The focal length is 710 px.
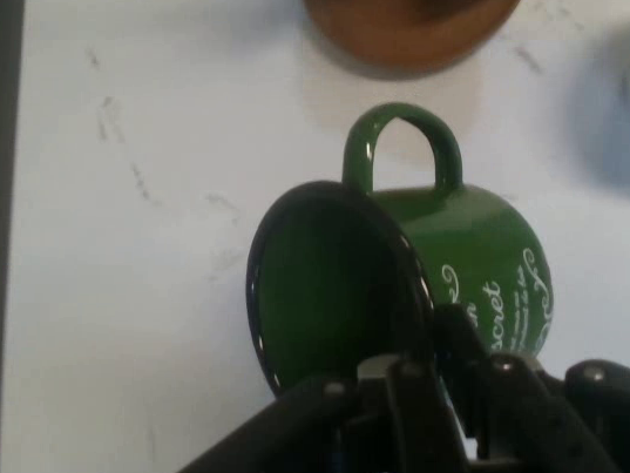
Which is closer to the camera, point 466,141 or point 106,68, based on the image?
point 466,141

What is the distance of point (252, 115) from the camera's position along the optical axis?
46.0cm

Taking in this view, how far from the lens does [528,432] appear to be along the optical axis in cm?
11.1

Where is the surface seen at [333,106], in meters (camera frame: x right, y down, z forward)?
(0.012, -0.082, 0.445)

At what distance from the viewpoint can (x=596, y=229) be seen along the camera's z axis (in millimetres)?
400

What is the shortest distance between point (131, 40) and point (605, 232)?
329 mm

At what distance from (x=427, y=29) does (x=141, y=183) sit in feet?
0.695

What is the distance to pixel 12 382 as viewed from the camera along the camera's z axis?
0.500 metres

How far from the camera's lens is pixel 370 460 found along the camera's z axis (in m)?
0.137

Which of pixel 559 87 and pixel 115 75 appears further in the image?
pixel 115 75

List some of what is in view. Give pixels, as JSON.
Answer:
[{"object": "green mug", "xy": [398, 275]}]

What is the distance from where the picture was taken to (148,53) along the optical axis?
483 mm

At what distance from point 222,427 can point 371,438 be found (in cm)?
33.8

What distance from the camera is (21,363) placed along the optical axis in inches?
19.64

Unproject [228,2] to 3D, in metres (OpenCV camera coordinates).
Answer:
(-0.058, -0.155, 0.470)

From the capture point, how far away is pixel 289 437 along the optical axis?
0.394ft

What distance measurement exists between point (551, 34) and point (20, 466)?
44.6cm
